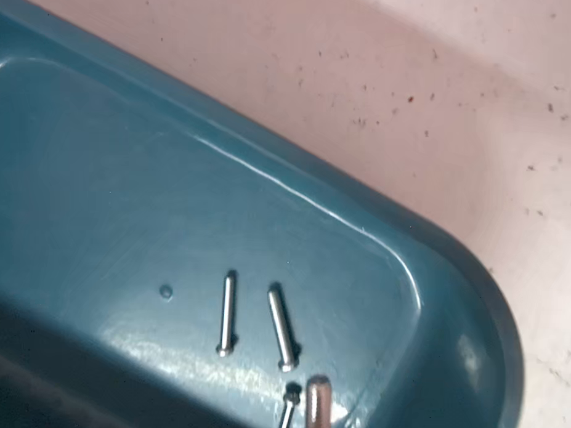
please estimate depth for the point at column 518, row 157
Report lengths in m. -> 0.160 m
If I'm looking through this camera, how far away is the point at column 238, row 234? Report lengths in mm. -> 182 mm
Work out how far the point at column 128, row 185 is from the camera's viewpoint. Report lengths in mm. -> 187 mm
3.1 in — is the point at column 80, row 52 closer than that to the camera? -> no
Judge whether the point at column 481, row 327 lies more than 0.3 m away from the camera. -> no
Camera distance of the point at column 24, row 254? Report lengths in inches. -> 7.9 in
